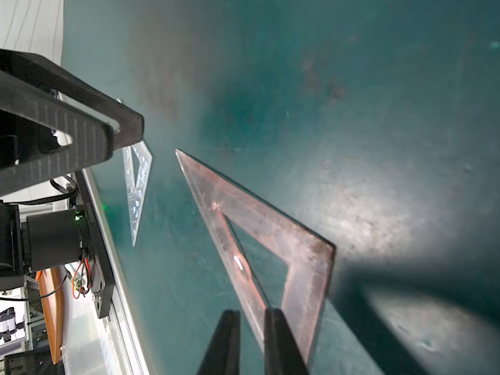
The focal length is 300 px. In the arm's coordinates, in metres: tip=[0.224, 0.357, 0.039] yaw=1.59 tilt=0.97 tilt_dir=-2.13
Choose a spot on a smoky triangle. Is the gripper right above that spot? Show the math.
Smoky triangle: at (308, 261)
Spot straight below the gripper: (306, 303)
Error right in the image ≈ 0.000 m
Error up in the image ≈ 0.015 m
Image right, in the arm's axes = (cos(yaw), sin(yaw)) = (cos(1.59), sin(1.59)) = (-0.019, 1.000)
Image up, in the arm's axes = (-sin(yaw), cos(yaw)) = (-1.000, -0.019)
Move = error right * image right + error up * image up = 0.000 * (-0.019, 1.000) + 0.015 * (-1.000, -0.019) = (-0.015, 0.000) m
New position = tip + move = (0.224, 0.357) + (-0.015, 0.000) = (0.209, 0.357) m
Length of the move = sqrt((-0.015)^2 + 0.000^2) = 0.015 m
Lined up (within 0.02 m)? 0.015 < 0.02, so yes
